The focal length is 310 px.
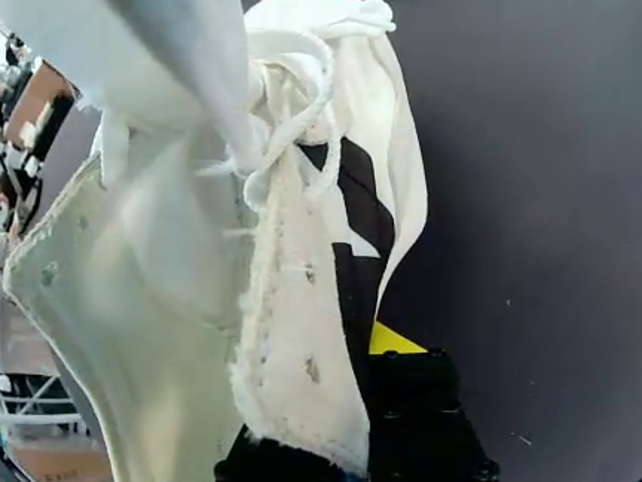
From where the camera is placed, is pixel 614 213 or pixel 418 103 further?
pixel 418 103

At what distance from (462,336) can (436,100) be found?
0.573ft

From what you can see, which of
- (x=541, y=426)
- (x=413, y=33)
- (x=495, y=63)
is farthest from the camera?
(x=413, y=33)

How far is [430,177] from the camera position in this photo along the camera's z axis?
0.669ft

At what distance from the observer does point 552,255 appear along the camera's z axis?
16.3cm

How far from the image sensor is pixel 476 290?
179 mm

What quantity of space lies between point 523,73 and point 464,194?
0.125 m

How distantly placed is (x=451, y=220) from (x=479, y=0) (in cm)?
24.0

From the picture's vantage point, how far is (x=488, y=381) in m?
0.164

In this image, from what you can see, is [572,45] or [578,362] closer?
[578,362]

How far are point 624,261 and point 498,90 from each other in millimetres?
165

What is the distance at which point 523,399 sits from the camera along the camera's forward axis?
0.152 meters

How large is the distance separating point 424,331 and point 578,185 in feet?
0.493

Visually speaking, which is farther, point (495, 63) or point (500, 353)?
point (495, 63)

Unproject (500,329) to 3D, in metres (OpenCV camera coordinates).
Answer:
(0.110, 0.059, 0.168)

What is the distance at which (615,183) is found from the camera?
0.149 m

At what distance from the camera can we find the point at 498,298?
0.566 ft

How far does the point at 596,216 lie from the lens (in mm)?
154

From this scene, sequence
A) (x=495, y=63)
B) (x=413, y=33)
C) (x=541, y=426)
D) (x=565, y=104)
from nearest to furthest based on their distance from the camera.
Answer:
(x=541, y=426) < (x=565, y=104) < (x=495, y=63) < (x=413, y=33)

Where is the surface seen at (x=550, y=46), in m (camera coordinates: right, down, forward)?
(0.203, -0.170, 0.183)

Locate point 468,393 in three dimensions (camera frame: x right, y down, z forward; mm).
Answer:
(90, 100, 167)

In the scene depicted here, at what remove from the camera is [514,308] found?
6.58 inches
